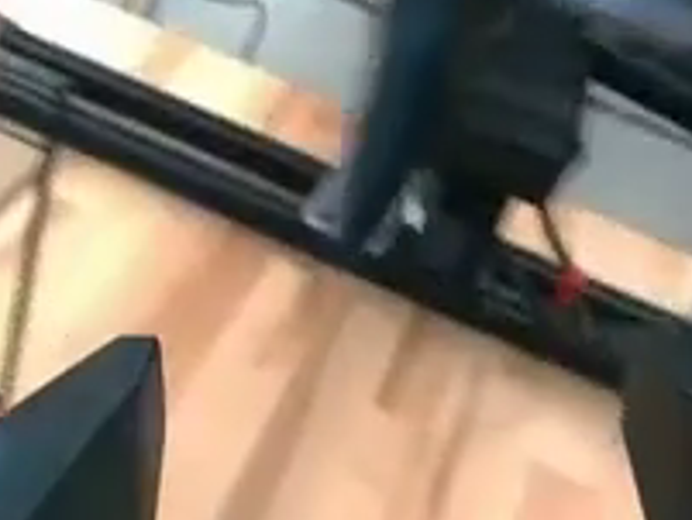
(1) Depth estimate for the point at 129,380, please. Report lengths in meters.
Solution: Estimated at 0.094 meters.
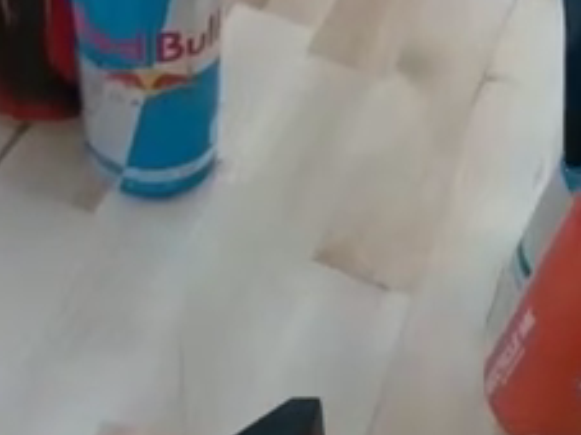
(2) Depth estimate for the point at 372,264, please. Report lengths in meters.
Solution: Estimated at 0.348 meters.
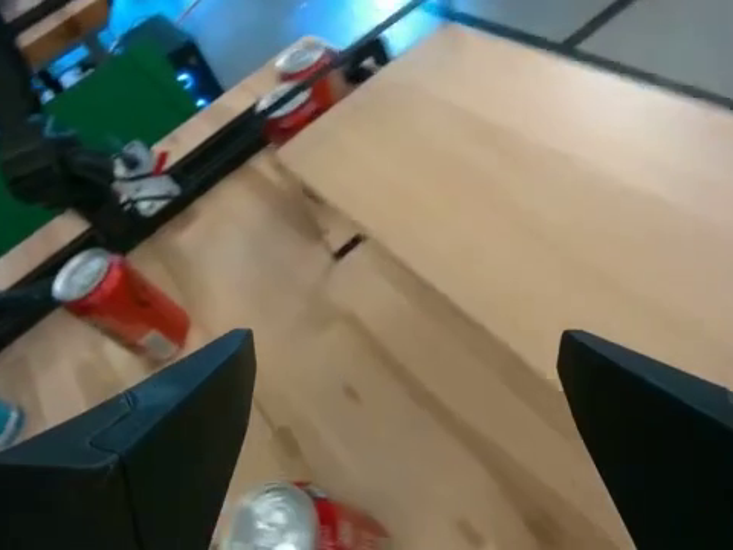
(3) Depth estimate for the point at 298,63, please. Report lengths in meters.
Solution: Estimated at 0.520 meters.
